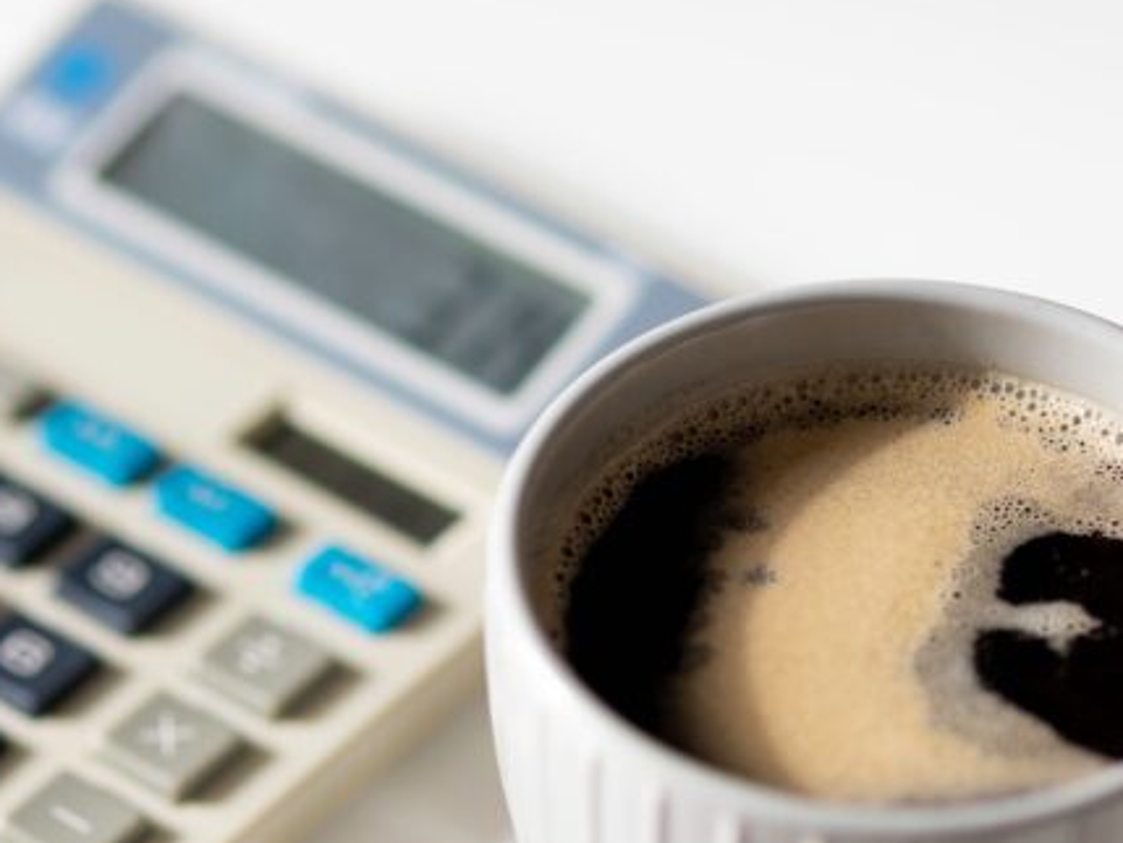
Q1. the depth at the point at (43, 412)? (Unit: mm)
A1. Around 655 mm.

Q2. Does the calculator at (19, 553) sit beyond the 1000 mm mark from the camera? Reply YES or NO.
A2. NO.

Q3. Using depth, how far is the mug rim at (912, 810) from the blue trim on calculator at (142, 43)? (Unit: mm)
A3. Around 236 mm.

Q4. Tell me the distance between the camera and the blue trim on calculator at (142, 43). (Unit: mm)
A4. Around 703 mm.

